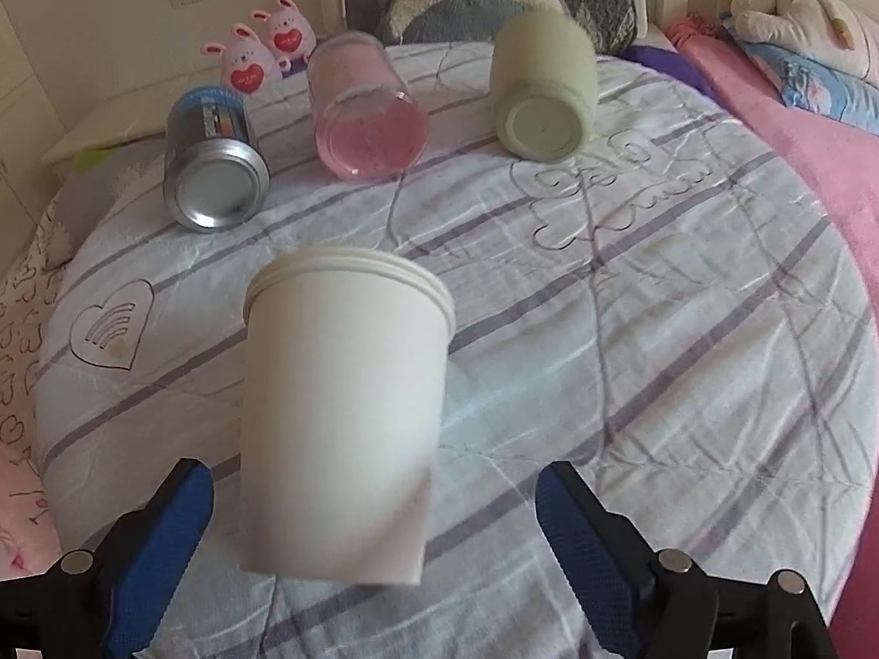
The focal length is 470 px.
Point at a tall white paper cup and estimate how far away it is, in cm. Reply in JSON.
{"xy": [343, 416], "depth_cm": 12.9}
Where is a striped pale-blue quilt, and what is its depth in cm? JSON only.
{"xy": [647, 356], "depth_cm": 17.5}
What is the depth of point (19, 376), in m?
0.902
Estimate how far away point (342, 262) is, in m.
0.141
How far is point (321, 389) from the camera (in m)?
0.132
